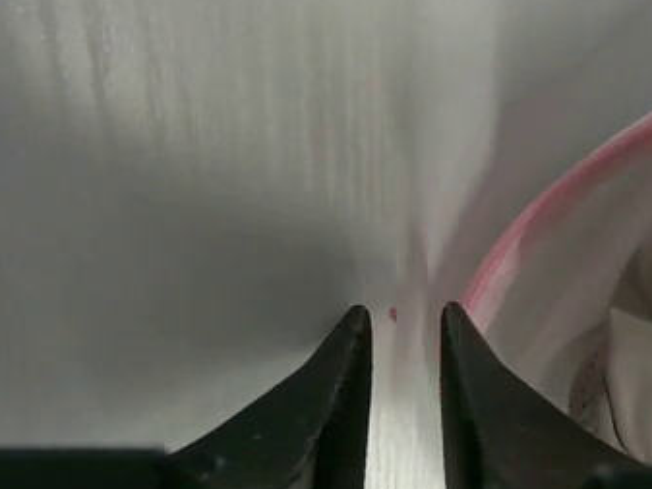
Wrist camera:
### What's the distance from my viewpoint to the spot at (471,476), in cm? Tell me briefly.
From the lens, the spot at (471,476) is about 7.0cm away.

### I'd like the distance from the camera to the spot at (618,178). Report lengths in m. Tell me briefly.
The estimated depth of the spot at (618,178) from the camera is 0.144m.

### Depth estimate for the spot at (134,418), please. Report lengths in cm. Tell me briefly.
Relative to the camera, the spot at (134,418) sits at a depth of 13.4cm.

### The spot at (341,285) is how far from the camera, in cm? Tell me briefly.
The range from the camera to the spot at (341,285) is 15.0cm.

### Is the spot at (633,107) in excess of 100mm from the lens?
yes

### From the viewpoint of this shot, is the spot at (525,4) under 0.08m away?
no

